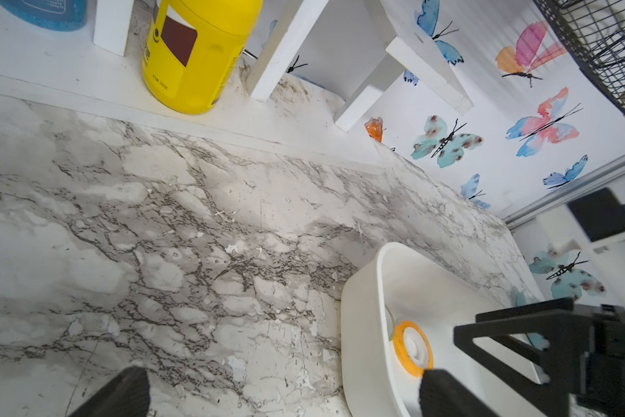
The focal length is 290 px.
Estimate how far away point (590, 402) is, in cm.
17.3
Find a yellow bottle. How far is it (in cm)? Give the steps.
Position in the image: (208, 1)
Edge pixels: (152, 20), (245, 42)
Size in pixels = sqrt((245 - 152)**2 + (42 - 20)**2) = 96 px
True size ~ 7.1 cm
Depth = focal length * true size / size in pixels = 290 * 7.1 / 96 = 21.4 cm
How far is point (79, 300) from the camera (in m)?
0.18
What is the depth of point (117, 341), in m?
0.18
